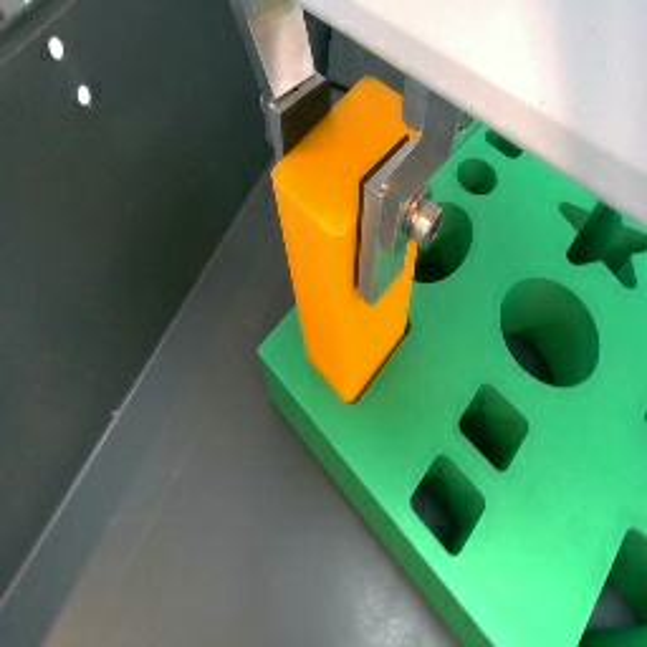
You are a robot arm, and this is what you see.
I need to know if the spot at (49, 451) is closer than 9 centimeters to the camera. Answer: No
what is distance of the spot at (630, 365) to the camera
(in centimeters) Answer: 20.1 centimeters
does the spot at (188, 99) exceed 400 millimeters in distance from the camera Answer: No
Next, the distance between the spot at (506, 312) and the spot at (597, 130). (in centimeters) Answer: 19.1 centimeters
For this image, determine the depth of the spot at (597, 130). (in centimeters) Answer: 6.3 centimeters
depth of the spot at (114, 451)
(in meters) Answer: 0.246 meters
